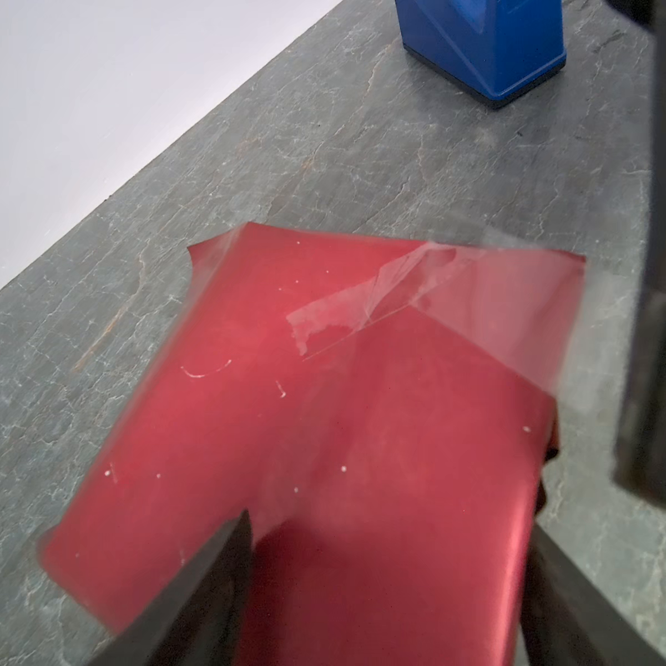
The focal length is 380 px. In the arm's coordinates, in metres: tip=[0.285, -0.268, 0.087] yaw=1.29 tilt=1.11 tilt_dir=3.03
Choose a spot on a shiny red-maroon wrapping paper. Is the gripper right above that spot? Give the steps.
Shiny red-maroon wrapping paper: at (343, 403)
Going straight down, the gripper lands at: (367, 544)
Gap right in the image ≈ -0.004 m
Gap up in the image ≈ 0.033 m
Image right, in the arm's axes = (cos(yaw), sin(yaw)) = (cos(1.29), sin(1.29)) = (0.277, 0.961)
Image up, in the arm's axes = (-sin(yaw), cos(yaw)) = (-0.961, 0.277)
Move = gap right * image right + gap up * image up = -0.004 * (0.277, 0.961) + 0.033 * (-0.961, 0.277) = (-0.033, 0.005) m
New position = tip + move = (0.285, -0.268) + (-0.033, 0.005) = (0.252, -0.263) m
Distance to move = sqrt((-0.033)^2 + 0.005^2) = 0.033 m
Lined up (within 0.02 m)? 0.033 >= 0.02, so no
